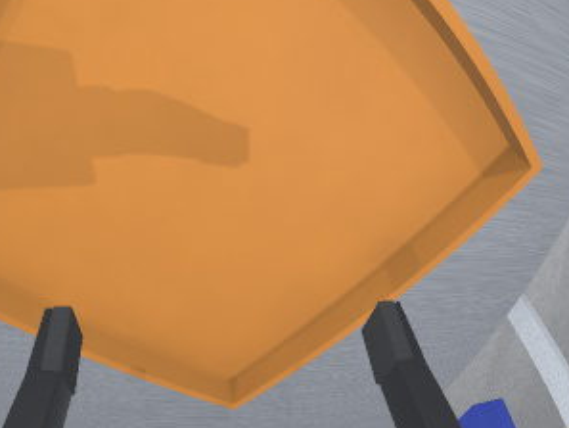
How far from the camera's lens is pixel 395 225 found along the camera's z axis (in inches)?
9.64

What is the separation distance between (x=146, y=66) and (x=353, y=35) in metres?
0.094

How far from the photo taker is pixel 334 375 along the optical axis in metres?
0.340

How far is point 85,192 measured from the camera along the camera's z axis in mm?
188

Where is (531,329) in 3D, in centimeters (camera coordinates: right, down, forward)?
(101.4, 41.8, 138.4)

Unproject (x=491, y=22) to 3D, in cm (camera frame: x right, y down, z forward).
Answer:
(11.5, -10.1, 18.3)

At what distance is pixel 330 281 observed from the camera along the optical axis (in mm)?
261

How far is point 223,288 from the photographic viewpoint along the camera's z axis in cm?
24.6

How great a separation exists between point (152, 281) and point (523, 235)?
277 millimetres

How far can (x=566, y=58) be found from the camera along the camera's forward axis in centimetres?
20.3

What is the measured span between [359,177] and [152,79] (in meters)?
0.118

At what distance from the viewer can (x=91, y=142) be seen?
0.174 metres

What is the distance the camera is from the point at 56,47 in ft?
0.473
